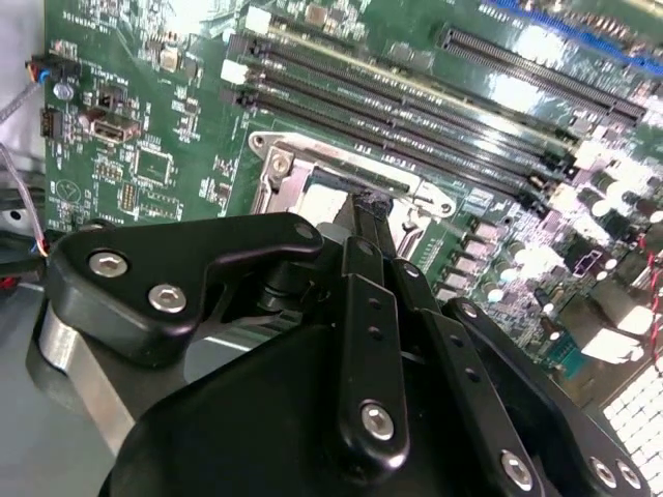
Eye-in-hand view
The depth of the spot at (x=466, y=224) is 20.4 cm.
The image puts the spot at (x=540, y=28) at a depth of 15.9 cm.
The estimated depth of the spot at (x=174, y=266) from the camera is 8.0 cm.
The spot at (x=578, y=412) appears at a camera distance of 9.3 cm.
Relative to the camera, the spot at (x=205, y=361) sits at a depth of 23.0 cm.
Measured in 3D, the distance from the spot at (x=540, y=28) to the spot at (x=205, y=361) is 22.6 cm.
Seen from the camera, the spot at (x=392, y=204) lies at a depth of 19.5 cm.
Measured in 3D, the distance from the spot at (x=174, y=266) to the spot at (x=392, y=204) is 13.2 cm.
